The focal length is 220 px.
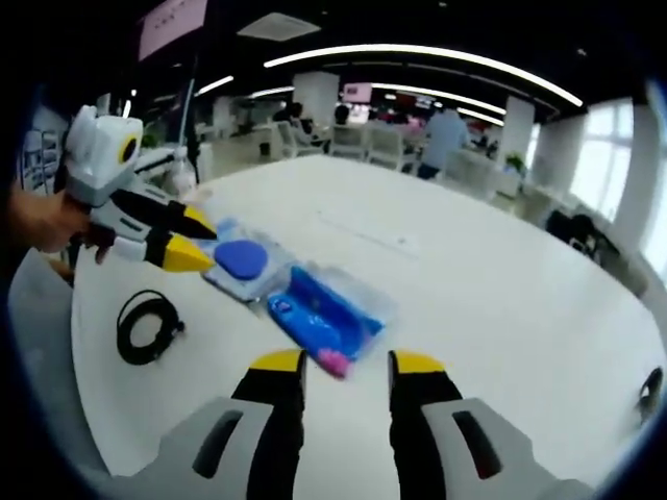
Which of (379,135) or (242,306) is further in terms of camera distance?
(379,135)

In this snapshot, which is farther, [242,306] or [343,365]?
[242,306]

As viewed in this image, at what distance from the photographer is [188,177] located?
37.5cm

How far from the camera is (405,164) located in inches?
93.04

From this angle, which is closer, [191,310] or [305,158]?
[191,310]

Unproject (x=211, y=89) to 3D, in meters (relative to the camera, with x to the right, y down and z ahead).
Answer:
(-3.218, -4.019, 3.517)

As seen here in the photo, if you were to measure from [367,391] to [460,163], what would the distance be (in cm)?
205.1

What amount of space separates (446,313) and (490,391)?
0.131 m

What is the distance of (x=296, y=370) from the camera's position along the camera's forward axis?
82 millimetres

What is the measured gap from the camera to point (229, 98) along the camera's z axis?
3.879 meters

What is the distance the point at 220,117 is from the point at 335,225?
558.4 cm

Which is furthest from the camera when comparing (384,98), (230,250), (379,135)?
(384,98)

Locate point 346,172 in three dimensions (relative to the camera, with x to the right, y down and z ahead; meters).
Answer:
(0.014, -0.321, 0.833)

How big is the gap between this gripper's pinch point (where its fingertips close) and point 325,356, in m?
0.095

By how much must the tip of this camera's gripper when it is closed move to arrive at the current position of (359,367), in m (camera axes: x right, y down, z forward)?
(0.006, 0.065, 0.083)

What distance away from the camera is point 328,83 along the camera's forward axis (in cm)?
415.8

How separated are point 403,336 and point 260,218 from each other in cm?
37.9

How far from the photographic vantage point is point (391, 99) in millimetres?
3089

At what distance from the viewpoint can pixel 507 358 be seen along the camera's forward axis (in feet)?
0.688

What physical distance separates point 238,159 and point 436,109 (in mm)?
3790

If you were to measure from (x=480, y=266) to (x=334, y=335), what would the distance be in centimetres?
33.2

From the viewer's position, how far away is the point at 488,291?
1.058 ft

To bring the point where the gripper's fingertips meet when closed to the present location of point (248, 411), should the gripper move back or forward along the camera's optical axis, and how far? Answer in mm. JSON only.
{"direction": "back", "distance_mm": 75}

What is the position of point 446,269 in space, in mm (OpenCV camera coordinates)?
(185, 28, 364)

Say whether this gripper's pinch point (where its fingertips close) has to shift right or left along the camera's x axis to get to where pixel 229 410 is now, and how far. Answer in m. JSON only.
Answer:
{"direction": "left", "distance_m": 0.048}

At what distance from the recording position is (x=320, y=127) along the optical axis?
2424 mm

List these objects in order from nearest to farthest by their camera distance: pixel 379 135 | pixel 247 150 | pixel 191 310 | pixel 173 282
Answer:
pixel 191 310 → pixel 173 282 → pixel 379 135 → pixel 247 150
